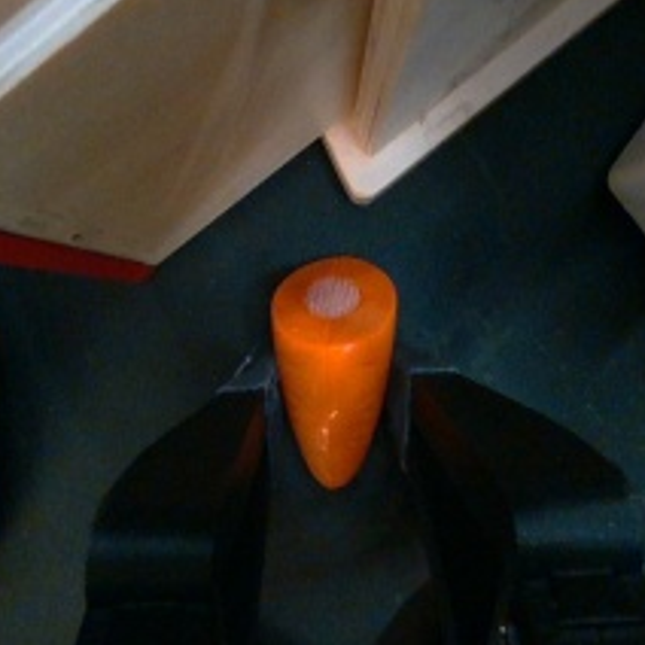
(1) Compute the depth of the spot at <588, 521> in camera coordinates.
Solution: 73 mm
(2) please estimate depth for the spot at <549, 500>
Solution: 74 mm
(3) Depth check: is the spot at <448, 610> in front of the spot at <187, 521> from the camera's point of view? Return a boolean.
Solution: false
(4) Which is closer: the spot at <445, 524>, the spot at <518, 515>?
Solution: the spot at <518, 515>
